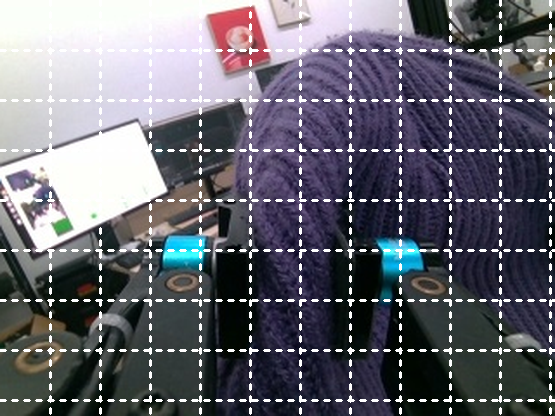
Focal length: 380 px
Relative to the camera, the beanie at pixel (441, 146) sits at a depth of 0.5 ft.
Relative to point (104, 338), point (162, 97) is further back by 9.4 ft.
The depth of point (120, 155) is 5.1 ft.
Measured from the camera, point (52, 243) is 4.5 ft away.
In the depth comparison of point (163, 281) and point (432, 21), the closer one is point (163, 281).
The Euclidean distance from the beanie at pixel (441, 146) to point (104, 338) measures 0.4 ft.
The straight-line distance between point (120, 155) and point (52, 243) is 1.5 ft.
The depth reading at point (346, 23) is 12.3 ft.
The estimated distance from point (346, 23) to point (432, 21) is 9.1 ft.
